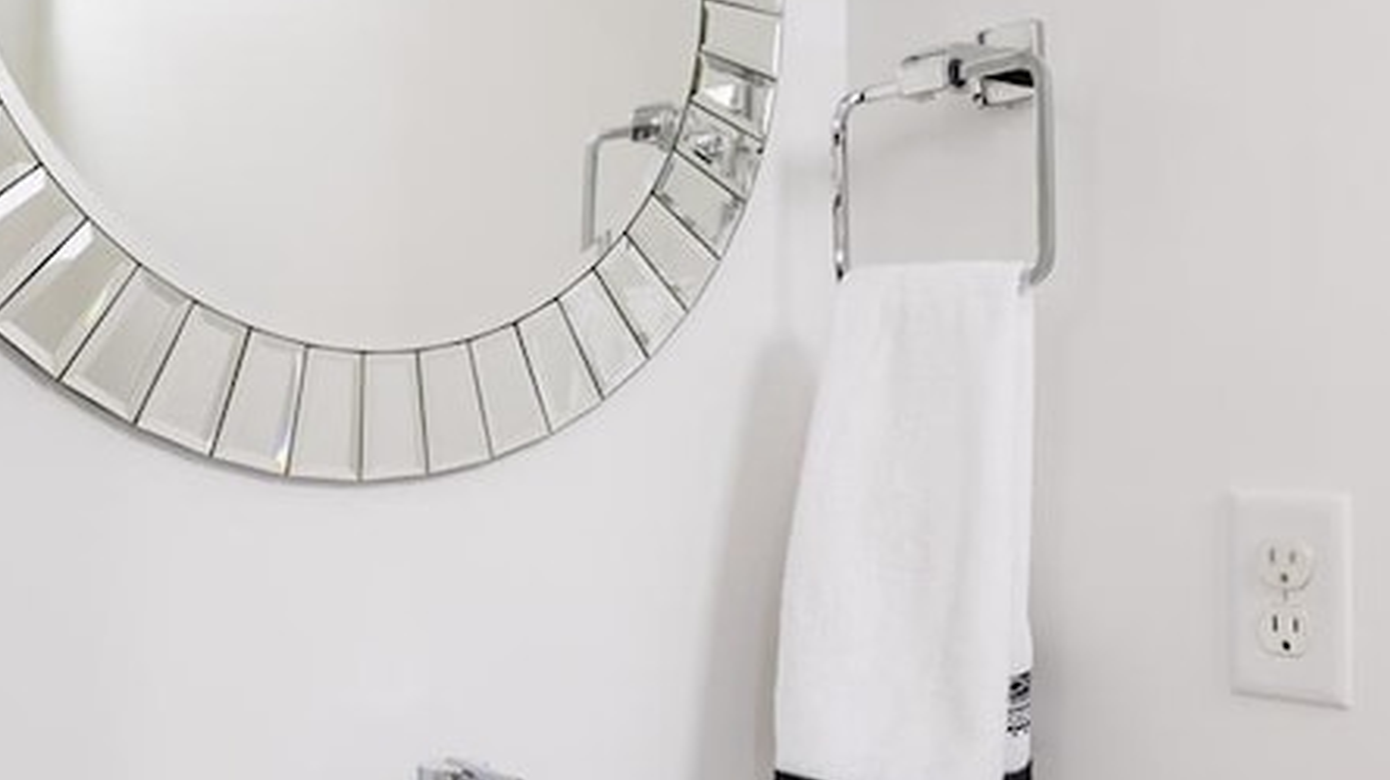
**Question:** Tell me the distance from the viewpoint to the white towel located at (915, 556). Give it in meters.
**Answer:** 1.330 m.

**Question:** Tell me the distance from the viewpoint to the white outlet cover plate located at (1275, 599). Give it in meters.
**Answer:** 1.245 m.

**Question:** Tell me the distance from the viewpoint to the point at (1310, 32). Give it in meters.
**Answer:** 1.232 m.

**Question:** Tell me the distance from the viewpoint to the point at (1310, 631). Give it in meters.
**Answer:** 1.226 m.

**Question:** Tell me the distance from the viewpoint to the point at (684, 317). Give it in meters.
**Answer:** 1.404 m.

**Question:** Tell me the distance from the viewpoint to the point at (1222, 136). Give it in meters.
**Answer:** 1.278 m.

